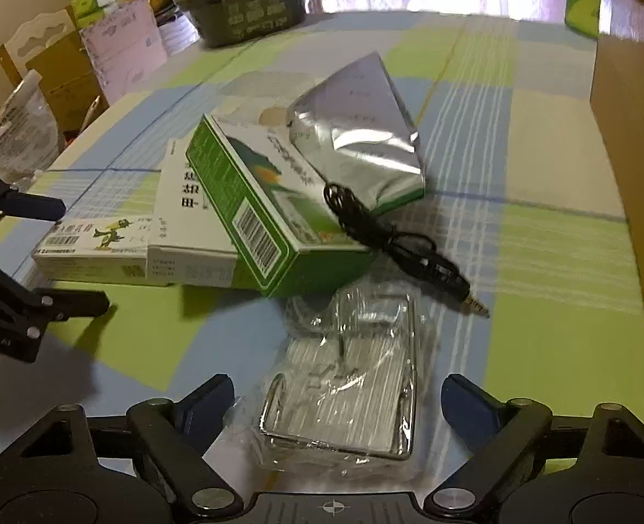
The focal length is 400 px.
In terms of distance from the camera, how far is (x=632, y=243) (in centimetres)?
19.7

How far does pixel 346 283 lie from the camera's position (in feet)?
0.641

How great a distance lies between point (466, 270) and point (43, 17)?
161.7 cm

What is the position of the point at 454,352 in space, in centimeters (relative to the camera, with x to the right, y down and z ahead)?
(6.0, 4.1, 17.9)

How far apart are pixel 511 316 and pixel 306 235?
106 mm

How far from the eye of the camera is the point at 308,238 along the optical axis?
172mm

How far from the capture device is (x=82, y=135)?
17.64 inches

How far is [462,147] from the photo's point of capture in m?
0.284

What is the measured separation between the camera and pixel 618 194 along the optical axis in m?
0.226

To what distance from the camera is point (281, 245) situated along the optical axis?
0.552 ft

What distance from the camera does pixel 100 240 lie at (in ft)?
0.797

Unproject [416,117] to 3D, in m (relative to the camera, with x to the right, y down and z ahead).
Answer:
(0.077, -0.121, 0.321)

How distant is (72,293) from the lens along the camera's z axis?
0.679ft

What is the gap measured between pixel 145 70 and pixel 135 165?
41.04 inches

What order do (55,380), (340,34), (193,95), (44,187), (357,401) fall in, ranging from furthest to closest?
(340,34)
(193,95)
(44,187)
(55,380)
(357,401)

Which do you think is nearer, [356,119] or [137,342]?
[137,342]

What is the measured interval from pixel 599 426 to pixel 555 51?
1.613 feet

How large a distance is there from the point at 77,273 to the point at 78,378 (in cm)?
8.1

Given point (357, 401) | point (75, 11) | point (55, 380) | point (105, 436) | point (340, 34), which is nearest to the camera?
point (105, 436)

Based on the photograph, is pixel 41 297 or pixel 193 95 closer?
pixel 41 297

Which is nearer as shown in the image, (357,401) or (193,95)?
(357,401)

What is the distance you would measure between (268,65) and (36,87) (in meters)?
0.851

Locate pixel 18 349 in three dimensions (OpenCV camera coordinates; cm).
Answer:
(-15.1, 4.1, 16.0)
